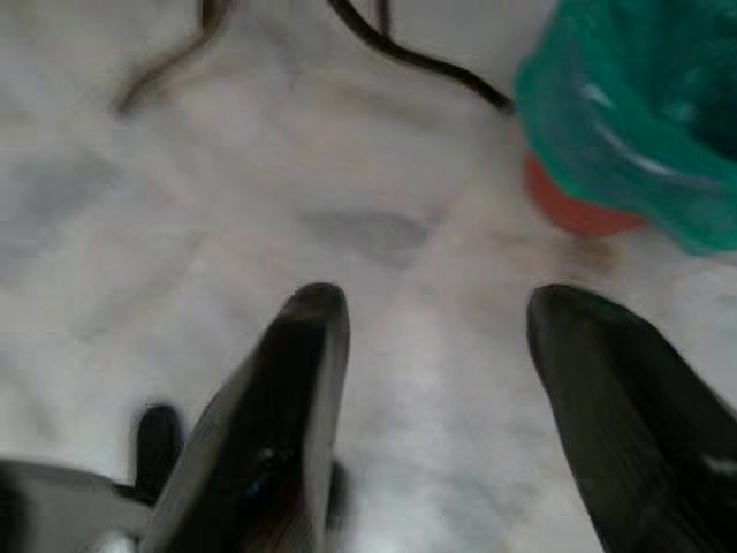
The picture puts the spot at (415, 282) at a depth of 67.5 centimeters.
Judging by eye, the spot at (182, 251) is 70.3 centimeters from the camera.
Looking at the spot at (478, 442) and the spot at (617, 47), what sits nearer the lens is the spot at (617, 47).
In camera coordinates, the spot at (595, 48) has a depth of 43.3 centimeters.
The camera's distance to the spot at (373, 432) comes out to 61.9 centimeters.
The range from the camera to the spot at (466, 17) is 80.4 centimeters.
